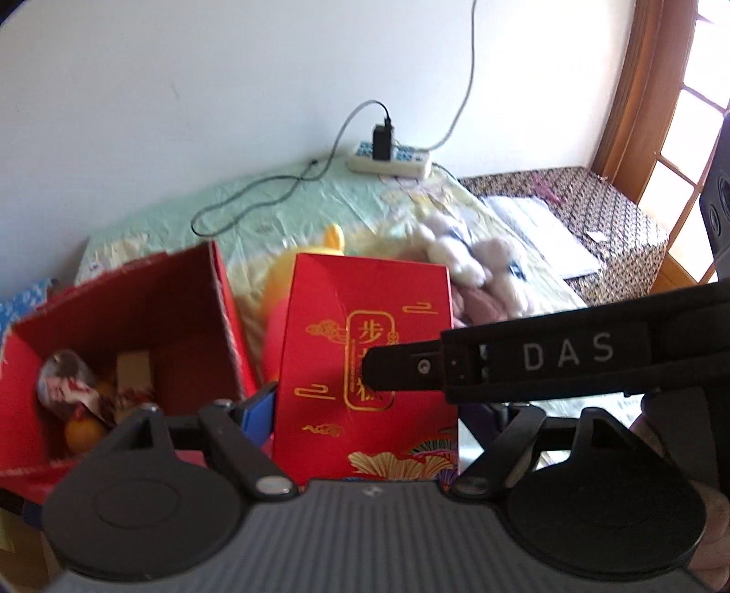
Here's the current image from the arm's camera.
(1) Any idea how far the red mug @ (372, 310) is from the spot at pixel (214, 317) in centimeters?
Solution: Not in frame
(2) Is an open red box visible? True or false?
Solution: True
